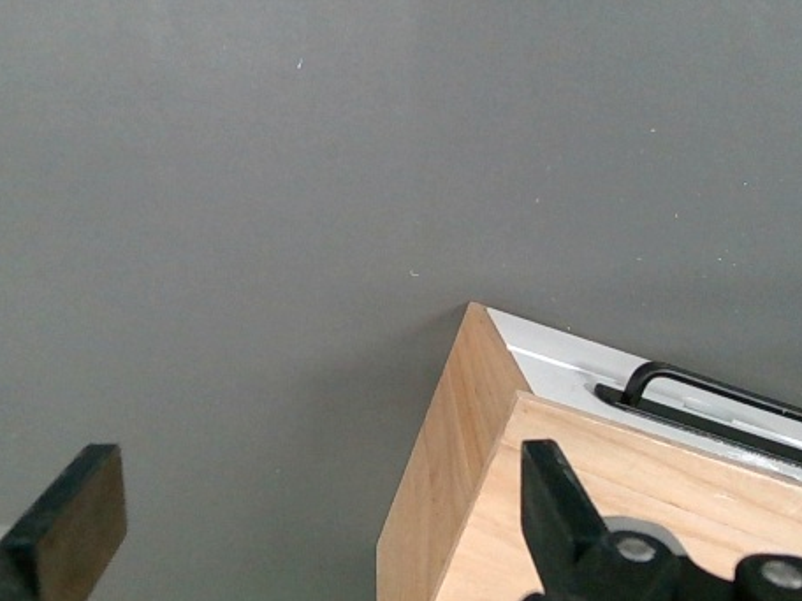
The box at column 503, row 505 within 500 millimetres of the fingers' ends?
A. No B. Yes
B. Yes
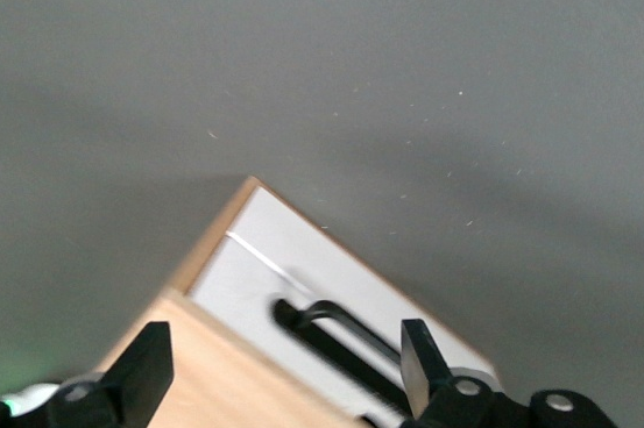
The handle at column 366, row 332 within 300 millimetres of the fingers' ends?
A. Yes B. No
A. Yes
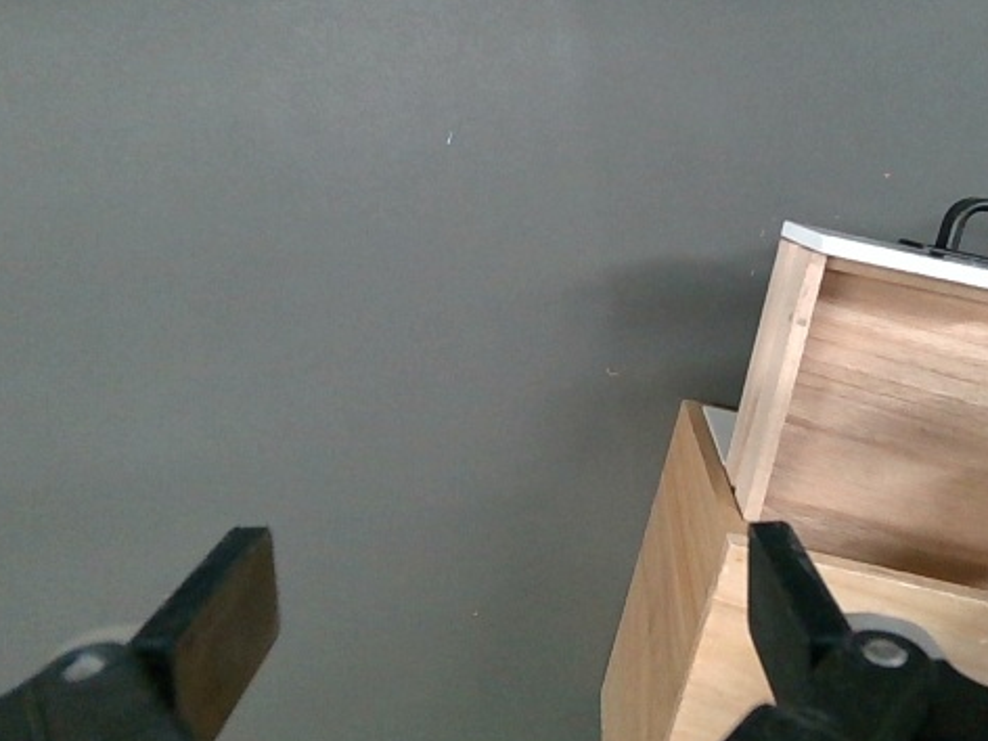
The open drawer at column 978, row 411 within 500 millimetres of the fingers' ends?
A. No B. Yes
B. Yes
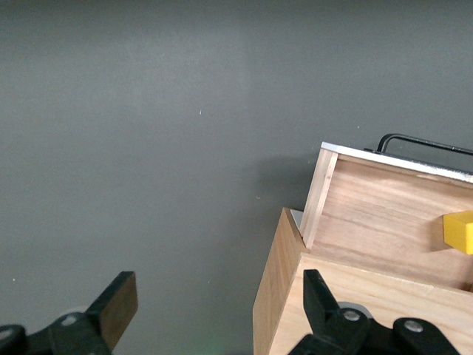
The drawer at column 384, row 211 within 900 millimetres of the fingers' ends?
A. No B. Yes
B. Yes
